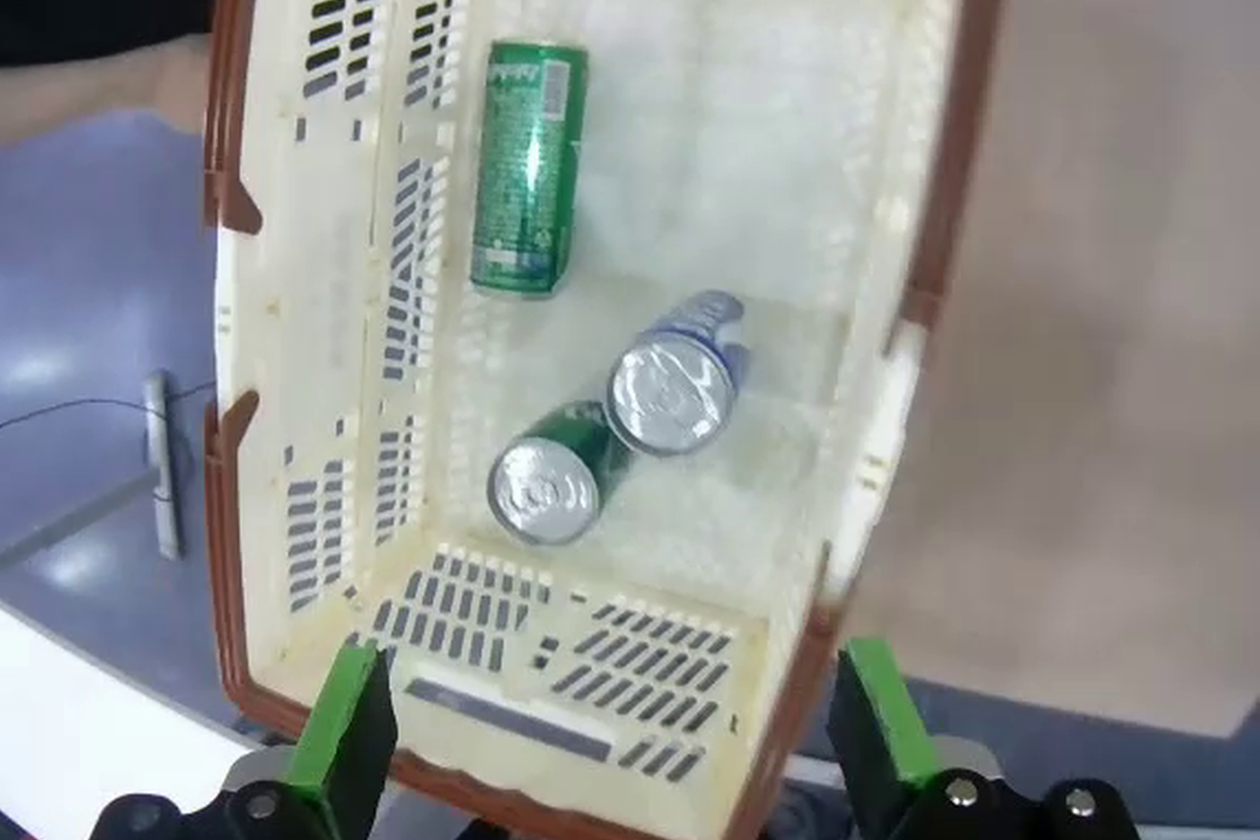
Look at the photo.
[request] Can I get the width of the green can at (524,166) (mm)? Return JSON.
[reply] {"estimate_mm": 49}
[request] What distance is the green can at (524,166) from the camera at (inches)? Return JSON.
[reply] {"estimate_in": 14.8}
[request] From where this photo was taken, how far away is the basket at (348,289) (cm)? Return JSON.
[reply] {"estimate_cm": 36.3}
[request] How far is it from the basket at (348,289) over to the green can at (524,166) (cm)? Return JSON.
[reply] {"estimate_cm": 10.4}
